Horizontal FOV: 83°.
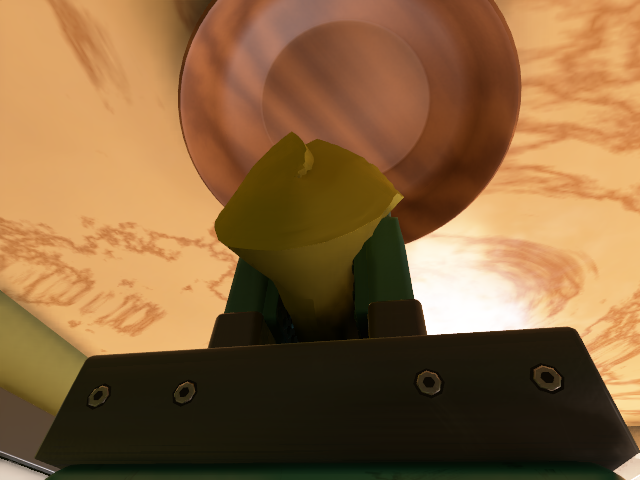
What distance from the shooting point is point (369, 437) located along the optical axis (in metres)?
0.055

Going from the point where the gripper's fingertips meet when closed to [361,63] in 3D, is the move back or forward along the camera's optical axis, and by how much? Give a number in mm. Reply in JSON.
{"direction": "forward", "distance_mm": 85}

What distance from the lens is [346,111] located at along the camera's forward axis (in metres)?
0.237

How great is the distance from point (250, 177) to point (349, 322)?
0.043 m

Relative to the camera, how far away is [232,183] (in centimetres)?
25.0

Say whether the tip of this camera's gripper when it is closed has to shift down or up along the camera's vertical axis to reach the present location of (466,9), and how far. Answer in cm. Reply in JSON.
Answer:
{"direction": "up", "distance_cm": 10.3}

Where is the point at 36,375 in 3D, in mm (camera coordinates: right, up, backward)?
(-345, -165, -440)

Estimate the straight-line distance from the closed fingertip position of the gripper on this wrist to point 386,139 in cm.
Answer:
14.1

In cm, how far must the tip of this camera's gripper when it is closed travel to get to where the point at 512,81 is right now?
13.0

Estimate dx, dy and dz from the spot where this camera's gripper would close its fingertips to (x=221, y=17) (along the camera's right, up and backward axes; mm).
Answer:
(-52, 101, -43)

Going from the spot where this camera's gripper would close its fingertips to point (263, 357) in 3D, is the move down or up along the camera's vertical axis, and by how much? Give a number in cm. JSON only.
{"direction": "down", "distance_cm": 2.9}

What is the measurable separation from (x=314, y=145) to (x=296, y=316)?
0.153 feet

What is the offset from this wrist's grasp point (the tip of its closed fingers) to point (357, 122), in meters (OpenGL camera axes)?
(0.021, 0.072, -0.111)

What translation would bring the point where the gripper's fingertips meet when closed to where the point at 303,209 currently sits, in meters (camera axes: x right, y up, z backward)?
(-0.008, -0.001, 0.061)

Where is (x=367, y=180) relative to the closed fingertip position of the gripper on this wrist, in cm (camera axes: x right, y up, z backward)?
(0.6, 0.7, 4.8)

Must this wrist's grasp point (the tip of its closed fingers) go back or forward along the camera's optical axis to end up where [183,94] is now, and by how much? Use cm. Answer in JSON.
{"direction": "forward", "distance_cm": 6.3}

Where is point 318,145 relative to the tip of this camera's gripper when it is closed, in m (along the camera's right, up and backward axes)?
(-0.005, 0.019, 0.032)

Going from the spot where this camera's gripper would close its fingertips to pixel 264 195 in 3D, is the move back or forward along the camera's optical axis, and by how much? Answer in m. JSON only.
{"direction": "back", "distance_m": 0.055}

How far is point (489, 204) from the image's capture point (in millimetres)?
294

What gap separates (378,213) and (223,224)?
0.033 meters
